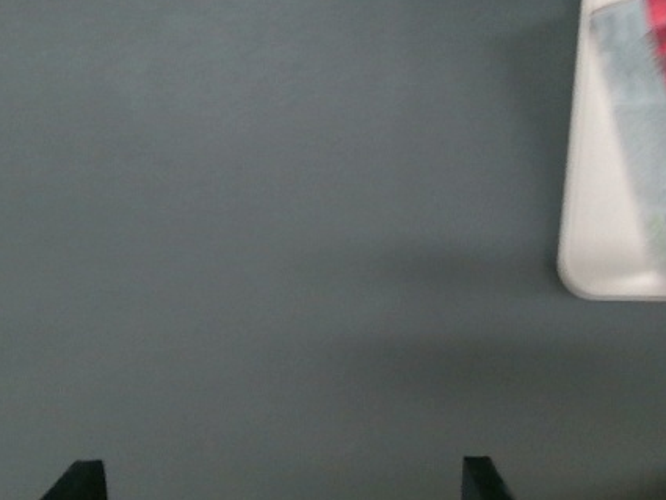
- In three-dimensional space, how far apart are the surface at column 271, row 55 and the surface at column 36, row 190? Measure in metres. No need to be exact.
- Somewhere around 0.23 metres.
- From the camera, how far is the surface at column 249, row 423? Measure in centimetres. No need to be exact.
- That's 56 centimetres.
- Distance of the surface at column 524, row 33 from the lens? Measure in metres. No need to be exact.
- I'd say 0.48 metres.
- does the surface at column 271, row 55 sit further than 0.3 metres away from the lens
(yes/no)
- Yes.
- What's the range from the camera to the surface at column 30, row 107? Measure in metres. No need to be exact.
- 0.50 metres, roughly.
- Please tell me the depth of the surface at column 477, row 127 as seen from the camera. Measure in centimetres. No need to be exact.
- Its depth is about 50 centimetres.
